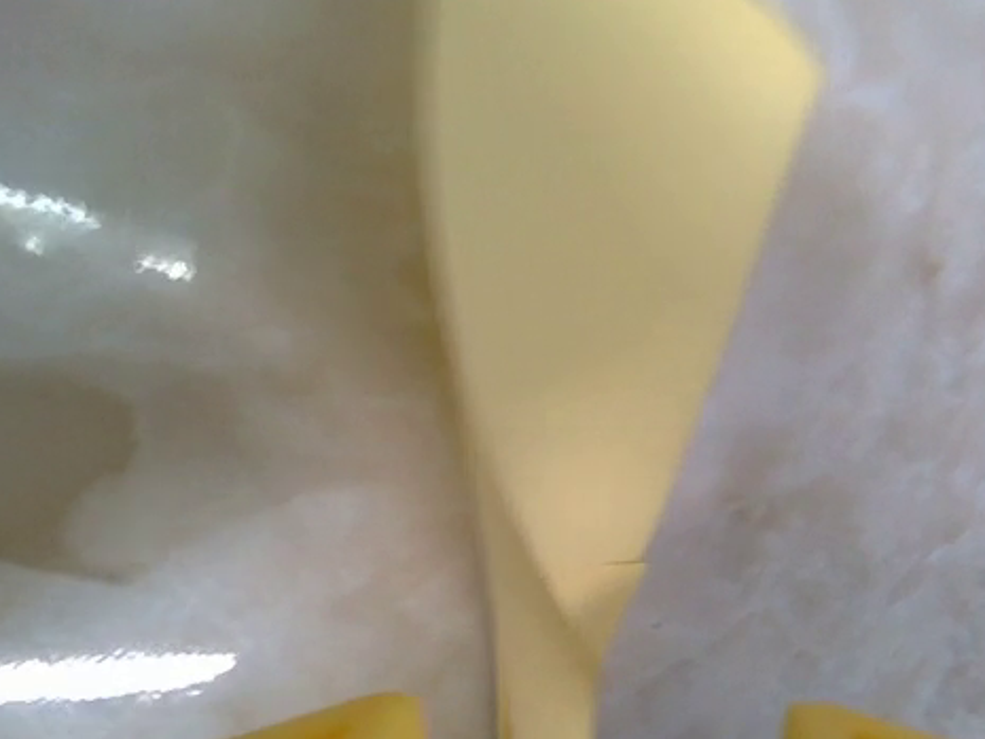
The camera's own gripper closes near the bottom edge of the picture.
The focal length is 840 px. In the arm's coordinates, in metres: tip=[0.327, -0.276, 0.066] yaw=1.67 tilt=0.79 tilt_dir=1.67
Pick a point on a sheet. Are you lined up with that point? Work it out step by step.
Sheet: pixel (589, 236)
Spot straight below the gripper: (356, 546)
Error right in the image ~ 0.049 m
Error up in the image ~ 0.040 m
Image right, in the arm's axes = (cos(yaw), sin(yaw)) = (cos(1.67), sin(1.67)) = (-0.099, 0.995)
Image up, in the arm's axes = (-sin(yaw), cos(yaw)) = (-0.995, -0.099)
Move = error right * image right + error up * image up = 0.049 * (-0.099, 0.995) + 0.040 * (-0.995, -0.099) = (-0.045, 0.045) m
New position = tip + move = (0.327, -0.276) + (-0.045, 0.045) = (0.282, -0.231) m
Distance to move = sqrt((-0.045)**2 + 0.045**2) = 0.064 m
Lined up (within 0.02 m)? 0.064 >= 0.02, so no
